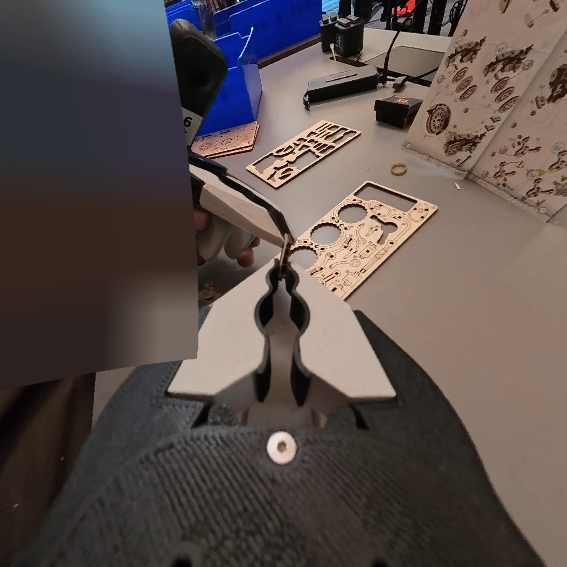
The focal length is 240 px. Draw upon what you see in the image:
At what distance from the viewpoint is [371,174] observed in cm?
30.7

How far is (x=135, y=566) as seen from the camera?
3.6cm

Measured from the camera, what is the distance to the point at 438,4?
1697mm

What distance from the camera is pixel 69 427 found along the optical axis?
0.199 metres

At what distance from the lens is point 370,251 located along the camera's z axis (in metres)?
0.237

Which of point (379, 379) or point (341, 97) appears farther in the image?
point (341, 97)

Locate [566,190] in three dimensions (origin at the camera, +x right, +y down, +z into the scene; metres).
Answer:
(0.235, -0.078, 0.198)

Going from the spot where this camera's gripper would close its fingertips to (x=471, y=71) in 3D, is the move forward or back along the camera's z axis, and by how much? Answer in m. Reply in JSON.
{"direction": "forward", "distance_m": 0.074}

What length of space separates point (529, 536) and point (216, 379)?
18.1cm

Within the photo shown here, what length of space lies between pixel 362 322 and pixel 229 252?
15.3 centimetres

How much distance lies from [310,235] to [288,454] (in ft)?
0.776

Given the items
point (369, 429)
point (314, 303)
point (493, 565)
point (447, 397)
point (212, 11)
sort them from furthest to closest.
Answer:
1. point (212, 11)
2. point (447, 397)
3. point (314, 303)
4. point (369, 429)
5. point (493, 565)

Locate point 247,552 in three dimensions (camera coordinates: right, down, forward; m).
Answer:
(-0.006, 0.043, 0.038)

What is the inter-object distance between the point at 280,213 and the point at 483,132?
9.25 inches

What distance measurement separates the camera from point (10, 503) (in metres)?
0.156

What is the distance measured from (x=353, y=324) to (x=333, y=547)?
5.9cm

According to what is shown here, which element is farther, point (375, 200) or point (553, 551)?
point (375, 200)

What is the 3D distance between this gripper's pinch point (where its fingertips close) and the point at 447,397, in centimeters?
14.2

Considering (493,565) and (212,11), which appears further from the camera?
(212,11)

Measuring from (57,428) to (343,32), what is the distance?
2.686 ft

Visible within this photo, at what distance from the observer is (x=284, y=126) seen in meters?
0.441

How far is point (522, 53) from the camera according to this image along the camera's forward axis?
7.76 inches

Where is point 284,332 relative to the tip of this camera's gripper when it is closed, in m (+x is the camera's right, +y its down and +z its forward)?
(0.001, 0.058, 0.060)

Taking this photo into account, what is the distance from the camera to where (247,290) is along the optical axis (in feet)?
0.344

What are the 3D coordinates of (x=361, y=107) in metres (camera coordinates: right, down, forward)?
(0.135, -0.305, 0.413)

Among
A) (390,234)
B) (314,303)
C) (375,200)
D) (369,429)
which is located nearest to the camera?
(369,429)

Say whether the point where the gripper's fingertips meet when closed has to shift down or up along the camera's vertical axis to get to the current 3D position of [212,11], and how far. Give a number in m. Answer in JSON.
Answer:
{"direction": "up", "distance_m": 0.870}
